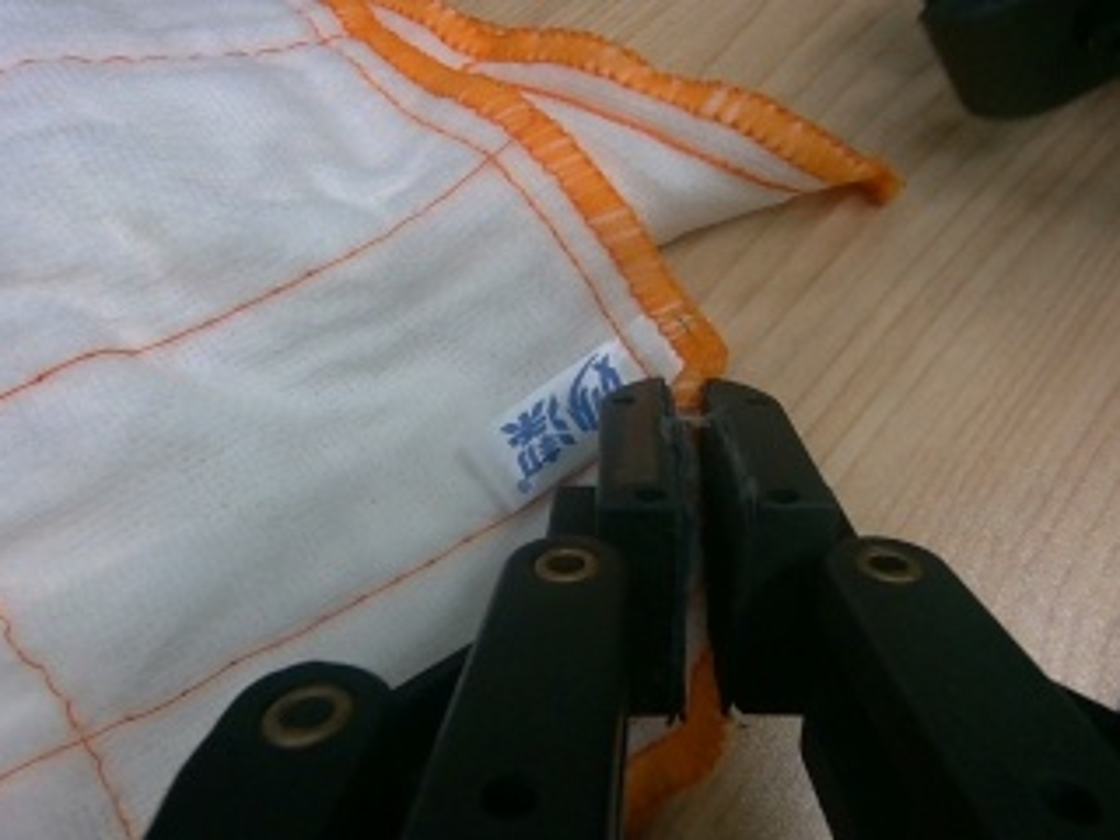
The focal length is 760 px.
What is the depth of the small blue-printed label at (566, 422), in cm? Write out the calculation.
Actual size ~ 2.2 cm
Endpoints: (506, 465), (638, 373)
Size in the image = sqrt((638 - 506)**2 + (465 - 373)**2) = 161 px
Distance = focal length * actual size / size in the image = 760 * 2.2 / 161 = 10.4 cm
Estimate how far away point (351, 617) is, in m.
0.092
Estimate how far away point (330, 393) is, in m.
0.102
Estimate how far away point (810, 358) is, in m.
0.123
